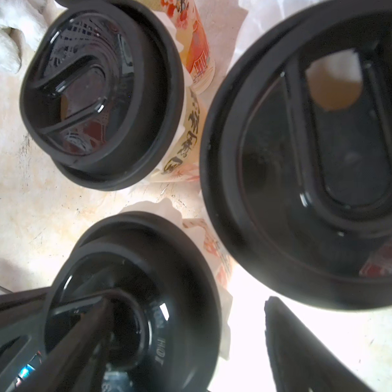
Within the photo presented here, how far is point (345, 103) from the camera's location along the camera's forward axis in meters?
0.063

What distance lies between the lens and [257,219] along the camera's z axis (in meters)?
0.068

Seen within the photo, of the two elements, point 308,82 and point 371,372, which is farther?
point 371,372

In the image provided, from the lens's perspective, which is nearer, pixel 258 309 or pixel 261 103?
pixel 261 103

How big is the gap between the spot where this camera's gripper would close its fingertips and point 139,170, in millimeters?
68

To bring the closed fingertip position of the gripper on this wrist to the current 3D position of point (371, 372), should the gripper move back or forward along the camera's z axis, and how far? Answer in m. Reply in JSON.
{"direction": "forward", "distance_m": 0.122}

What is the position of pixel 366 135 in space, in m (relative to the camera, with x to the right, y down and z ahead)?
(0.047, -0.016, 0.062)

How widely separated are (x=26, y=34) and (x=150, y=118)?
430 millimetres

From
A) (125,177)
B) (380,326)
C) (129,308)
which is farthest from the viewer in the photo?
(380,326)

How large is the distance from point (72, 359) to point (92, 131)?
82 millimetres

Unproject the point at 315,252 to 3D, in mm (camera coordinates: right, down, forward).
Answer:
(35, 15, 66)

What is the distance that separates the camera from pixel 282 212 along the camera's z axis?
0.067m

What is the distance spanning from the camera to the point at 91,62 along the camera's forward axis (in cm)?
10.0

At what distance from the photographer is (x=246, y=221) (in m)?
0.068

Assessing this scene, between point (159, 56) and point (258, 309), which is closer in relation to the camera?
point (159, 56)

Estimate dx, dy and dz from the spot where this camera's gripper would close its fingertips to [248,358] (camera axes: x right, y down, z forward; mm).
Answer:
(62, 123, 158)

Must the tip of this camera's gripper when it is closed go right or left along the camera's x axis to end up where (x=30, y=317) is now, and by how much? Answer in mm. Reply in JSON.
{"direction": "left", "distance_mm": 74}

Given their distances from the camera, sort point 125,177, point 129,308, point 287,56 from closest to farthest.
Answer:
1. point 287,56
2. point 129,308
3. point 125,177

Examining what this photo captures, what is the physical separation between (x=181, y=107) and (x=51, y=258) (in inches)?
14.57

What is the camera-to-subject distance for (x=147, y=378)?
0.091 meters

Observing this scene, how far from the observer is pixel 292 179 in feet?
0.216

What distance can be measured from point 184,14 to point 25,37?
14.07 inches

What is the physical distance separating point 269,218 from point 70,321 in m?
0.099

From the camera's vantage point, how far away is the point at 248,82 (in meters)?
0.066

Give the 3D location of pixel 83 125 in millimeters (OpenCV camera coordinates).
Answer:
(-54, -31, 101)

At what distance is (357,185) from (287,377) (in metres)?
0.067

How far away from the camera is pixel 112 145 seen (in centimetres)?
9.7
